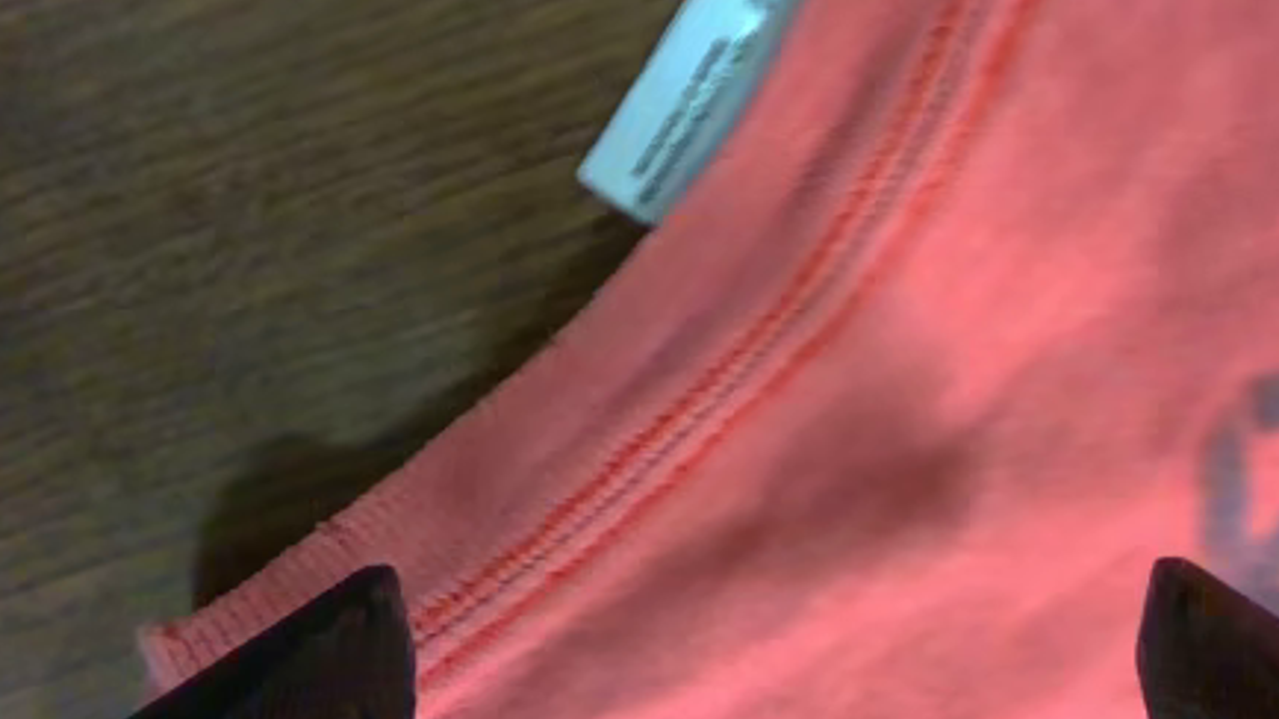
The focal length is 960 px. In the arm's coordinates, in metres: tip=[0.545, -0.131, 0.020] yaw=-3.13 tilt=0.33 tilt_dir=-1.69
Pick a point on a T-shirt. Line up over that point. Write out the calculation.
T-shirt: pixel (1183, 254)
Spot straight below the gripper: (769, 518)
Offset right in the picture: about 0.050 m
Offset up in the picture: about 0.033 m
Picture right, in the arm's axes = (cos(yaw), sin(yaw)) = (cos(-3.13), sin(-3.13)) = (-1.000, -0.012)
Picture up, in the arm's axes = (-sin(yaw), cos(yaw)) = (0.012, -1.000)
Move = offset right * picture right + offset up * picture up = 0.050 * (-1.000, -0.012) + 0.033 * (0.012, -1.000) = (-0.050, -0.034) m
New position = tip + move = (0.545, -0.131) + (-0.050, -0.034) = (0.495, -0.165) m
Distance to move = sqrt((-0.050)^2 + (-0.034)^2) = 0.060 m
Lined up already (within 0.02 m)? 0.060 >= 0.02, so no
